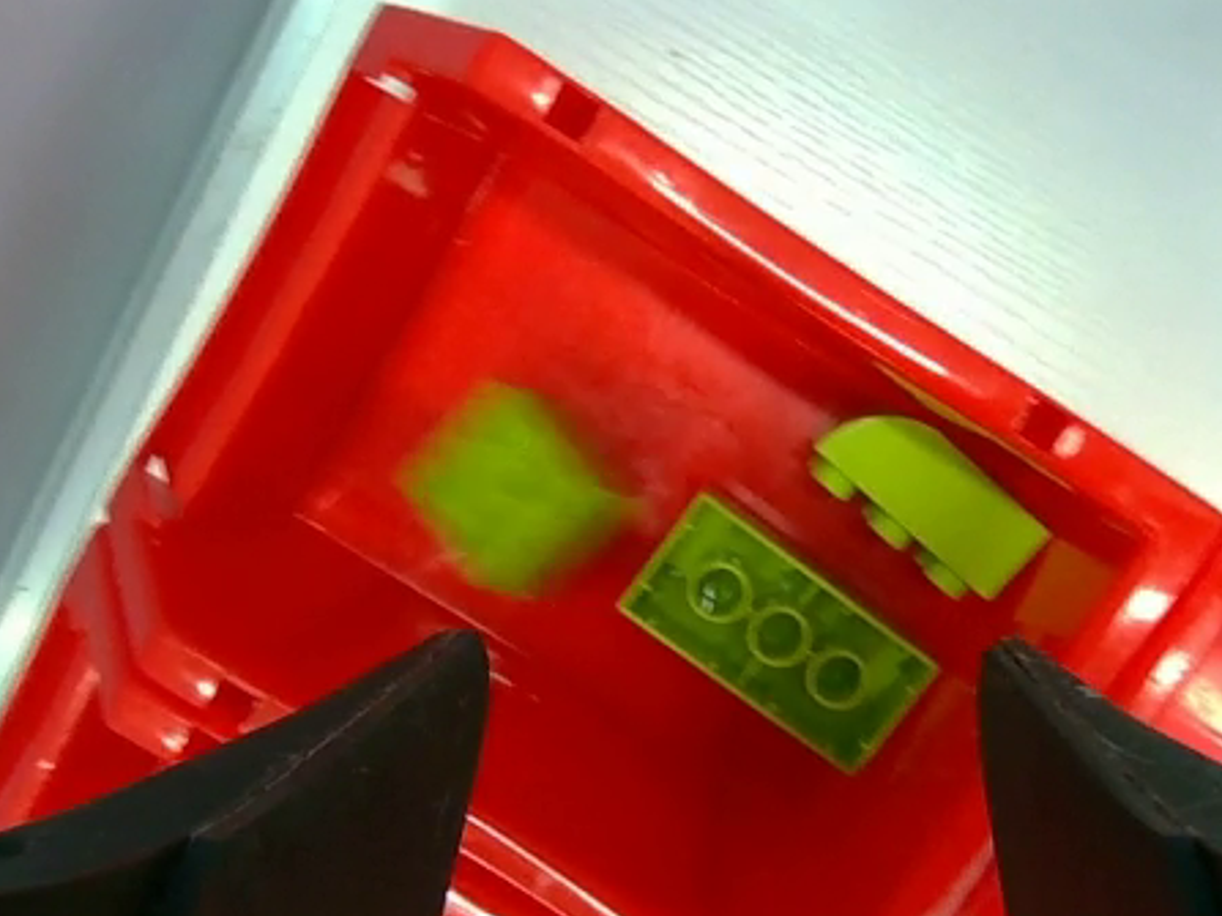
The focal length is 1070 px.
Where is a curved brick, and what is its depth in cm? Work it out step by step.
Location: (930, 499)
Opposite edges: (840, 424), (1013, 575)
Apparent size = √((1013 − 840)² + (575 − 424)²) = 230 px
Physical size ≈ 4.7 cm
Distance = focal length × physical size ÷ apparent size = 1070 × 4.7 ÷ 230 = 21.9 cm
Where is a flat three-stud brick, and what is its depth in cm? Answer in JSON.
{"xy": [777, 630], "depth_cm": 23.2}
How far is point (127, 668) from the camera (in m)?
0.178
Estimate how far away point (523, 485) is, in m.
0.246
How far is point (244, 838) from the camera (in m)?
0.082
